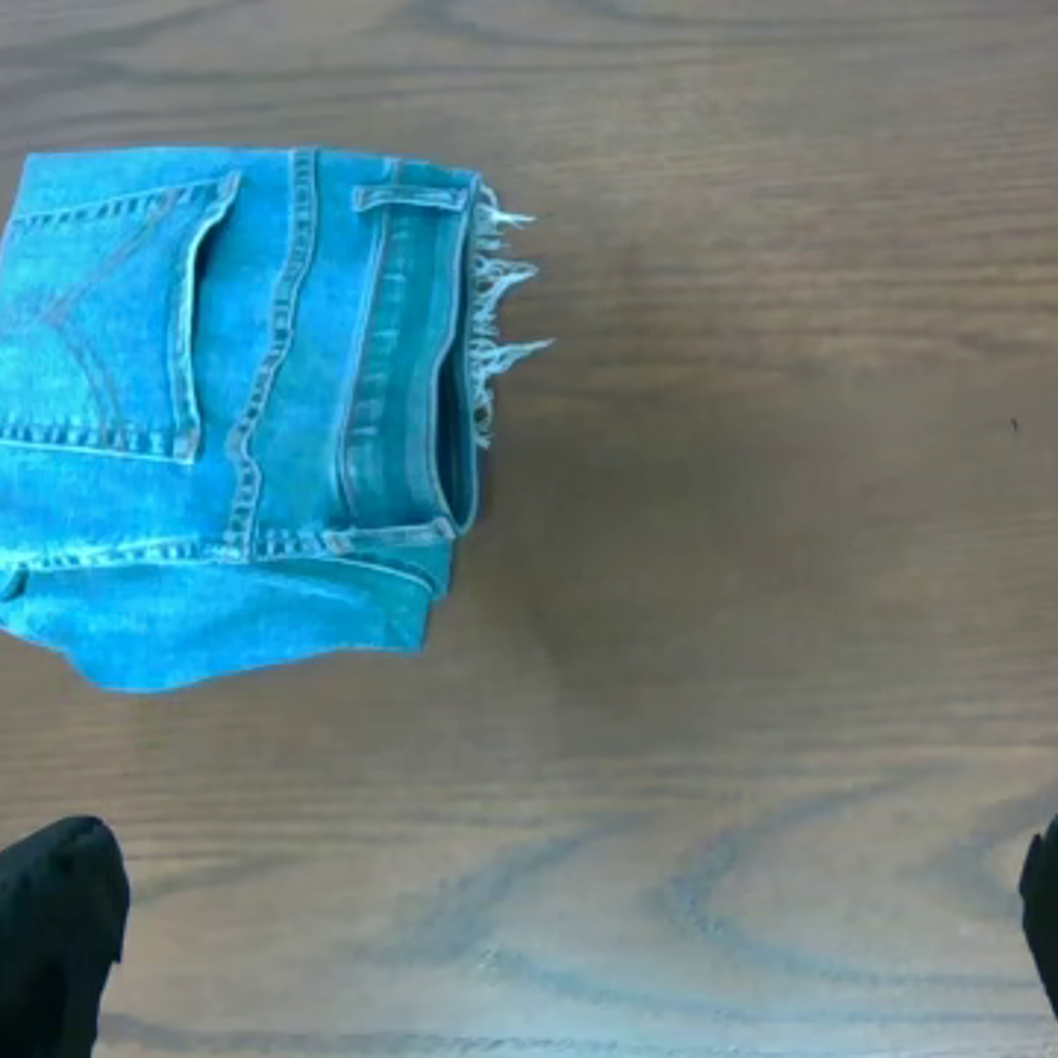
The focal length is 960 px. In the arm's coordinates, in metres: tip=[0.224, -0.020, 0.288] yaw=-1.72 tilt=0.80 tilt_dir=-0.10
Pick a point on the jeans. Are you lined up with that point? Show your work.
Jeans: pixel (227, 424)
Going straight down, the gripper lands at: (608, 867)
Offset right in the image ~ -0.156 m
Offset up in the image ~ 0.171 m
Image right, in the arm's axes = (cos(yaw), sin(yaw)) = (cos(-1.72), sin(-1.72)) = (-0.149, -0.989)
Image up, in the arm's axes = (-sin(yaw), cos(yaw)) = (0.989, -0.149)
Move = offset right * image right + offset up * image up = -0.156 * (-0.149, -0.989) + 0.171 * (0.989, -0.149) = (0.192, 0.129) m
Goal = tip + move = (0.224, -0.020) + (0.192, 0.129) = (0.416, 0.109) m
Distance to move = sqrt(0.192**2 + 0.129**2) = 0.231 m
Lined up (within 0.02 m)? 0.231 >= 0.02, so no
